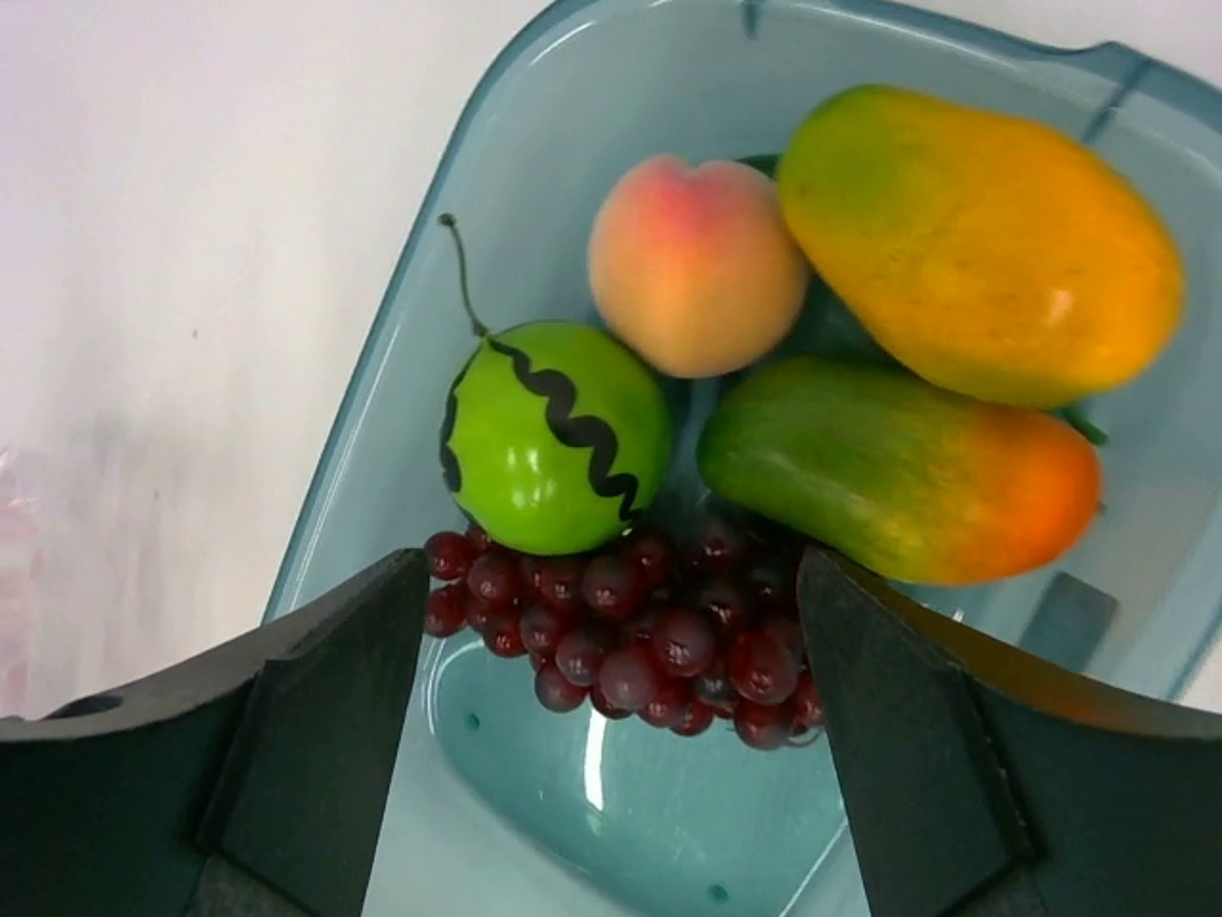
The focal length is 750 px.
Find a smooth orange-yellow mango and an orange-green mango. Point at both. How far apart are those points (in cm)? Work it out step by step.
Smooth orange-yellow mango: pixel (986, 247), depth ≈ 17.8 cm
Orange-green mango: pixel (936, 486), depth ≈ 21.6 cm
Offset across the image ≈ 5.8 cm
Depth offset = 21.6 - 17.8 = 3.8 cm
Distance = sqrt(offset across the image^2 + depth offset^2) = sqrt(5.8^2 + 3.8^2) = 6.9 cm
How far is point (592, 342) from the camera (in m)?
0.247
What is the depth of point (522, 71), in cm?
23.6
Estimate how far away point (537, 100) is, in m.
0.251
